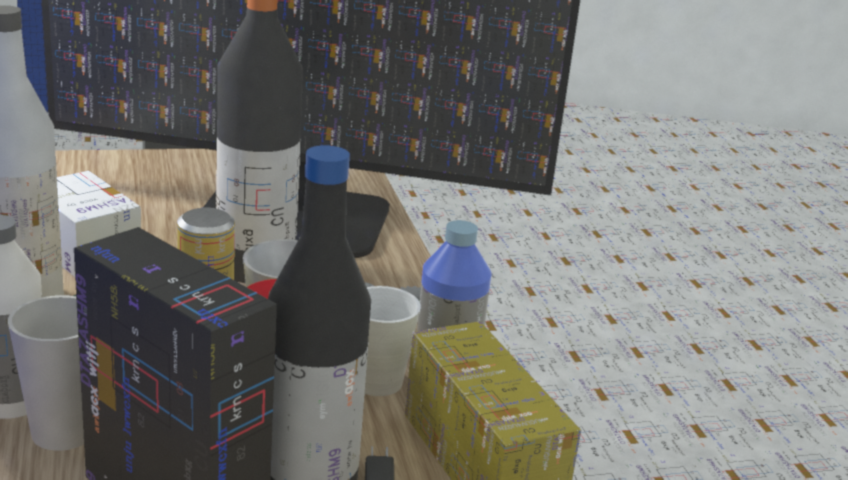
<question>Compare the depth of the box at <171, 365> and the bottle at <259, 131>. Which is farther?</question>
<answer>the bottle</answer>
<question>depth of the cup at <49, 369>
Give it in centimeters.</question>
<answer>88.8 cm</answer>
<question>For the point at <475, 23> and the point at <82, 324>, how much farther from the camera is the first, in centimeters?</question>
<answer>40.5 cm</answer>
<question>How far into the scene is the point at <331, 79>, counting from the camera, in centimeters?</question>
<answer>129.2 cm</answer>
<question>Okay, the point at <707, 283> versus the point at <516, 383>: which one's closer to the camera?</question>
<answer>the point at <516, 383></answer>
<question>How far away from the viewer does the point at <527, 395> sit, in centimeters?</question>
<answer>90.7 cm</answer>
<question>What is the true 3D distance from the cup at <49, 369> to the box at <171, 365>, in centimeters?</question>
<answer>17.2 cm</answer>
